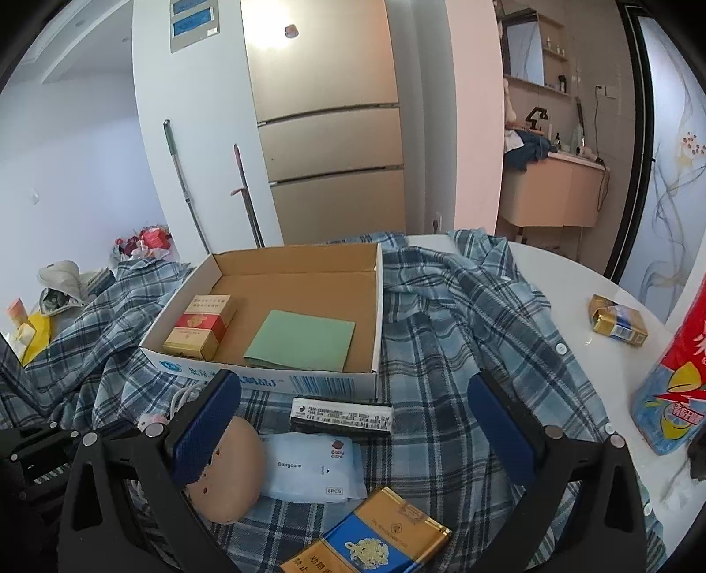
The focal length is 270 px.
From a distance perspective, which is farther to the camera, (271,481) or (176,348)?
(176,348)

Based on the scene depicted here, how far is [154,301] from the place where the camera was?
344mm

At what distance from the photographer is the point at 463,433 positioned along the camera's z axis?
0.538 feet

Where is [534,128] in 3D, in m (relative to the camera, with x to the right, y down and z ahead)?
(1.137, -1.035, 1.159)

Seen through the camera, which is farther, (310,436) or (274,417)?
(274,417)

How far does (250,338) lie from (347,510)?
19.7cm

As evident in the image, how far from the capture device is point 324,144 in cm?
88.2

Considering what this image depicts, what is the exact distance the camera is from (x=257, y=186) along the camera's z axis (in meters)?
1.436

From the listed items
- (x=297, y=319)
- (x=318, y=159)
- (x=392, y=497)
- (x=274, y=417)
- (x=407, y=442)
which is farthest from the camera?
(x=318, y=159)

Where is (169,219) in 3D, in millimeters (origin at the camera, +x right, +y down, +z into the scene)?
(-1237, -508, 1493)

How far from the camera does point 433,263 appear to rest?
0.971ft

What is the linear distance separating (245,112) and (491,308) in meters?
1.550

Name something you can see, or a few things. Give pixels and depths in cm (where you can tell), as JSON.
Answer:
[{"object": "wipes pack", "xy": [309, 467], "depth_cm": 13.8}, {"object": "brown toy", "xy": [230, 478], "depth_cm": 12.3}, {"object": "plaid shirt", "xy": [463, 318], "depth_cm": 25.5}, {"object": "gold pack", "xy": [618, 320]}, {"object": "red drink bottle", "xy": [675, 388]}]

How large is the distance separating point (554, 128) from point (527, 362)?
1950 mm

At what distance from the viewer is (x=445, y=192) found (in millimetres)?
1207

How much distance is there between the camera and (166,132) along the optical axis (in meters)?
1.127

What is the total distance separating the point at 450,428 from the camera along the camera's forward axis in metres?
0.174

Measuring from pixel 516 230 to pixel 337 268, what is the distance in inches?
69.23
